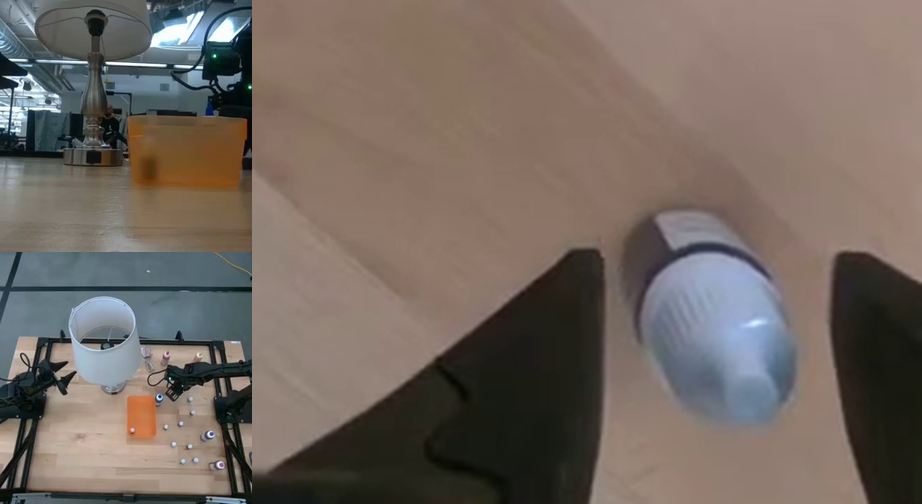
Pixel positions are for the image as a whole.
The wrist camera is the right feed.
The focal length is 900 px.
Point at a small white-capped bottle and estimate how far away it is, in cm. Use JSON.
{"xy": [709, 320], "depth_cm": 11.4}
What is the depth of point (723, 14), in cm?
13.4
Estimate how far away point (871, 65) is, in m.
0.14
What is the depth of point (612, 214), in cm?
13.7
